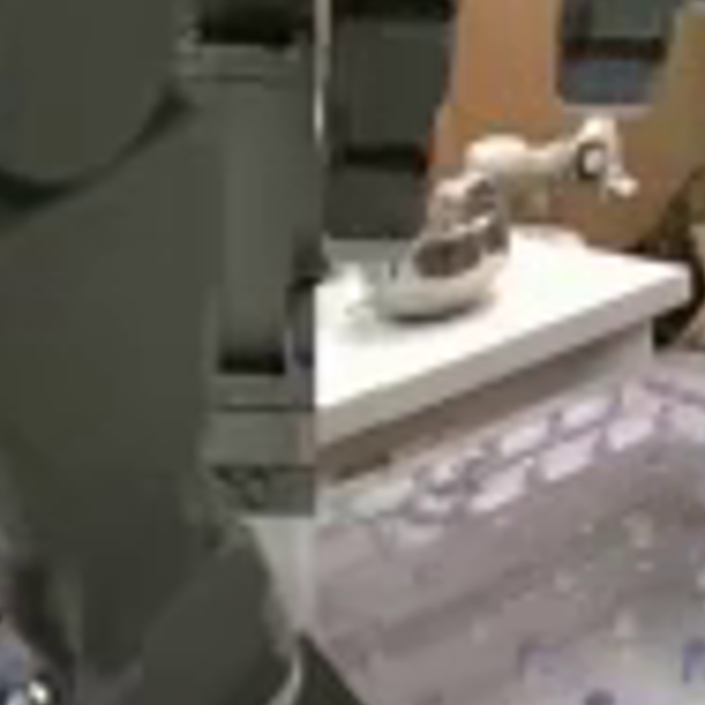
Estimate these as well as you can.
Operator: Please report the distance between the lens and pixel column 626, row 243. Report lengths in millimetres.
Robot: 3167 mm.
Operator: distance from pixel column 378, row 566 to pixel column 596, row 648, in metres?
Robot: Around 0.072 m, point to point.
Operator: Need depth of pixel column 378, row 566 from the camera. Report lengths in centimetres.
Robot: Its depth is about 27.3 cm.
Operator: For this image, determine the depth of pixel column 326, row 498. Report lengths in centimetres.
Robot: It's roughly 31.5 cm from the lens.
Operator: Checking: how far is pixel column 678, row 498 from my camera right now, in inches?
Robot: It's 10.6 in away.
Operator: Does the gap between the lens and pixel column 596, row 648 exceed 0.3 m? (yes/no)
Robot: no
